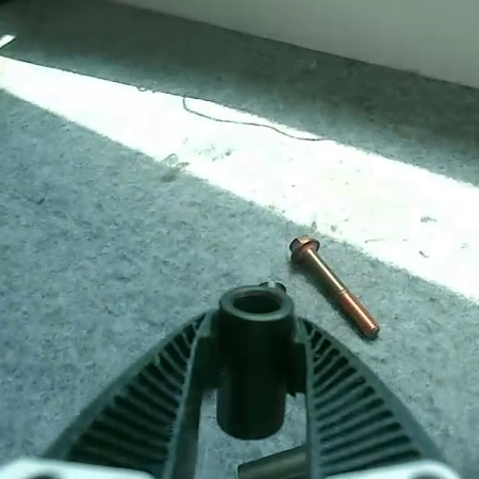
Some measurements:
- the dark sleeve at (254, 367) width, estimated: 1.9 cm
- depth at the dark sleeve at (254, 367): 11.4 cm
- the dark sleeve at (254, 367) longest dimension: 3.9 cm
